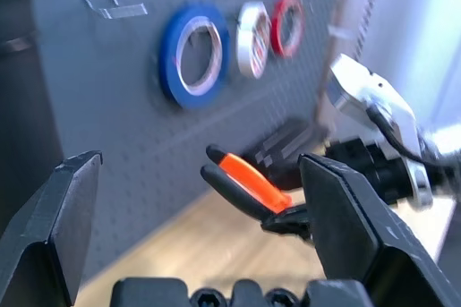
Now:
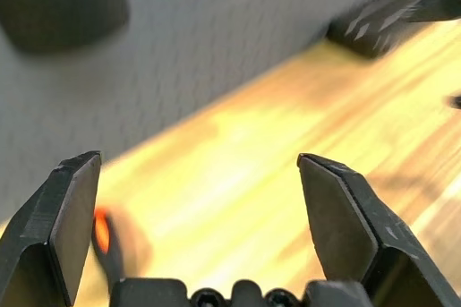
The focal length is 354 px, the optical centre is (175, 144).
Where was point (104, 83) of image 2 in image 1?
hidden
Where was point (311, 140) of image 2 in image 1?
[239, 264]
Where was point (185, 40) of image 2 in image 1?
[118, 186]
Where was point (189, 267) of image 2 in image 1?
out of view
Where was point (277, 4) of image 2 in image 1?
[195, 146]
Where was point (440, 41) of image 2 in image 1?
hidden
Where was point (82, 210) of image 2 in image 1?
on the gripper
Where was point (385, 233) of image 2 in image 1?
on the gripper
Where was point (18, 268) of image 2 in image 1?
on the gripper
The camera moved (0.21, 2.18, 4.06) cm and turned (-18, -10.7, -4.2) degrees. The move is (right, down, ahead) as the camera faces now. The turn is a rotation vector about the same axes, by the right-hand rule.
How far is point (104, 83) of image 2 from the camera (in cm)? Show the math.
Same point in image 1: hidden, so can't triangulate
Depth by eye: about 30.5 cm
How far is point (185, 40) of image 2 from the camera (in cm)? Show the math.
Same point in image 1: (118, 186)
Lens distortion: small
With the camera's turn undone = (118, 186) rotated by (18, 10.7, 4.2) degrees = (186, 72)
Shift in y = 72 - 40 = 32 px
Pixels from centre = 72 - 144 = -72 px
Depth = (focal length * move down - pixels from centre * move ahead) / shift = (354 * 2.18 - (-72) * 4.06) / 32 = (771.72 - (-292.32)) / 32 = 1064.04 / 32 = 33.3 cm
